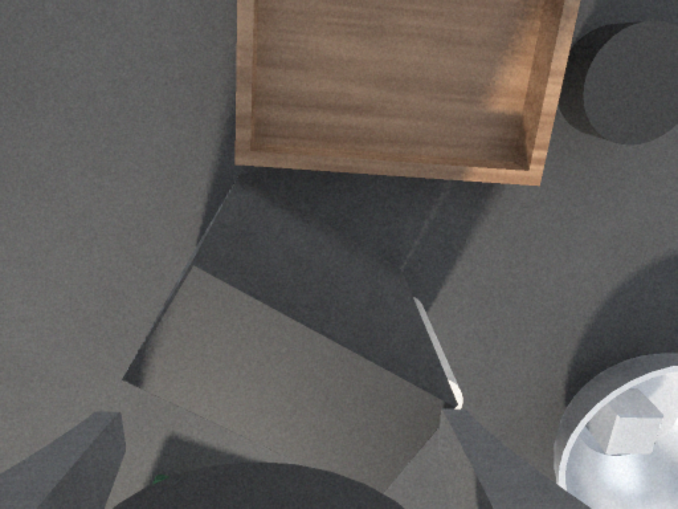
Prompt: For the log: distance between the bowl near (621, 471) and the box near (297, 342)? Measure in centimeters.
Response: Best guess: 22.9cm.

Prompt: Which is farther away in this picture, the block near (627, 424) or the cylinder near (623, 82)?
Response: My answer is the block.

Prompt: So how much further back is the bowl near (621, 471) than the box near (297, 342), then? Measure in centimeters.
Response: 14.0cm farther.

Prompt: If I drew a straight line from pixel (625, 318) to pixel (295, 223), how long would it be? Measure in centimeters.
Response: approx 16.6cm

Prompt: How far from the block near (627, 424) is the tray near (401, 86)? Measure in centimeters.
Response: Around 18.0cm.

Prompt: In this picture, how far from the camera is pixel (64, 208)? Measure in centimeters.
Response: The depth is 22.2cm.

Prompt: Which is closer: the tray near (401, 86), pixel (423, 464)?
Response: The tray near (401, 86) is in front.

Prompt: For pixel (625, 318) and pixel (295, 223), how much farther from the camera is the first? Measure in centimeters.
Response: Estimated 5.1cm.

